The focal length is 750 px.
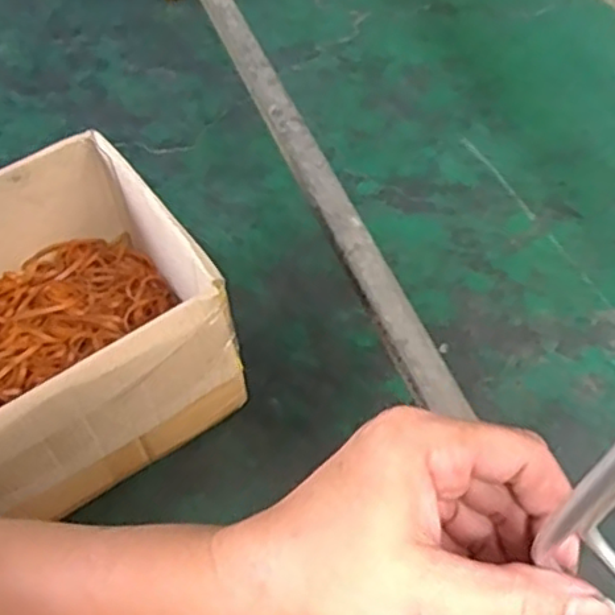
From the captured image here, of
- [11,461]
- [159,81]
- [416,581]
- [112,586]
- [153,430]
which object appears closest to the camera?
[416,581]

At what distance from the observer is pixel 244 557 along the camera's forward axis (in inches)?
9.56

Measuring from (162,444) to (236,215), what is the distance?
0.349 metres

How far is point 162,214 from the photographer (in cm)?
69.0

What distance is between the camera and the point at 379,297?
67.6cm

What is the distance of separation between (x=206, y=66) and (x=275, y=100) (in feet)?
1.235

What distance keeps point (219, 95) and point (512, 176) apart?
17.25 inches

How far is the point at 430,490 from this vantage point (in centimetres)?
23.9

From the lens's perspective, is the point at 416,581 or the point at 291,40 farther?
the point at 291,40

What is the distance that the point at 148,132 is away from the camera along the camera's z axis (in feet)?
3.517

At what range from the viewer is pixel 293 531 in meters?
0.238

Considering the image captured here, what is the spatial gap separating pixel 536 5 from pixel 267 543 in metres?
1.246

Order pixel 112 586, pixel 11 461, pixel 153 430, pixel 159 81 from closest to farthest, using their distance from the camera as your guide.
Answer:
pixel 112 586
pixel 11 461
pixel 153 430
pixel 159 81

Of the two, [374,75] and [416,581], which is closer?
[416,581]

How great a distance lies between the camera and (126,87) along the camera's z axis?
1.147 metres

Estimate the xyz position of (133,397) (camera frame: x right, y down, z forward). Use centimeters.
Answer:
(-15.1, 7.9, 64.1)

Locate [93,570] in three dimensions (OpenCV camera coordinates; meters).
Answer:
(-0.076, 0.094, 0.260)

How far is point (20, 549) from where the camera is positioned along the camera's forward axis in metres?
0.279

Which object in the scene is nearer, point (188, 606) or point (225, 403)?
point (188, 606)

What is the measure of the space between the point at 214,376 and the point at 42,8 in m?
0.899

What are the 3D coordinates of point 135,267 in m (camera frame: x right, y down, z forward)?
(-0.191, -0.044, 0.823)

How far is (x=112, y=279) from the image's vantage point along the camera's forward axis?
82.3 cm

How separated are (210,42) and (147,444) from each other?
735 millimetres
